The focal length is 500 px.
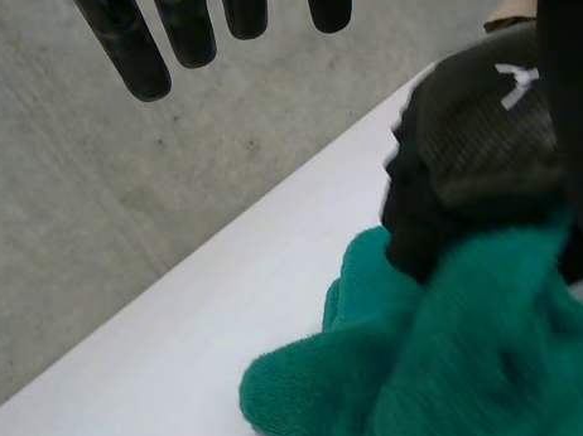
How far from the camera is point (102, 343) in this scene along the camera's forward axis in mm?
612

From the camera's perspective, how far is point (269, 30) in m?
0.759

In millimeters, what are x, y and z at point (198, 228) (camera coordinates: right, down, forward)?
(-132, 15, 730)

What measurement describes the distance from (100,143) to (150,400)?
0.357 metres

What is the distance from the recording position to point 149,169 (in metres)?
0.690

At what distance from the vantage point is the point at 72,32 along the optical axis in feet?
2.068

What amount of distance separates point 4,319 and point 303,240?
1.226ft

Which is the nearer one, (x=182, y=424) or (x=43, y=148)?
(x=182, y=424)

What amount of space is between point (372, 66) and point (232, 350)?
1.997ft

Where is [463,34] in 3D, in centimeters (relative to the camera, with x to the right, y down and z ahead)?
(35.2, -37.6, 96.9)

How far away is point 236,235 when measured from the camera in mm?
685

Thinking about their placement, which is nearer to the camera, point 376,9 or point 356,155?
point 356,155

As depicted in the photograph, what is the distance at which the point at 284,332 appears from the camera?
0.410 metres

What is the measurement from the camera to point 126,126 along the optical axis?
0.671m

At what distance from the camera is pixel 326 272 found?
455 millimetres

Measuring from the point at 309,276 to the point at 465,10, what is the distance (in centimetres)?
77.3

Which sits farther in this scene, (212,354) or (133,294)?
(133,294)

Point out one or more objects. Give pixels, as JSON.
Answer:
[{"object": "green cloth", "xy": [487, 395]}]
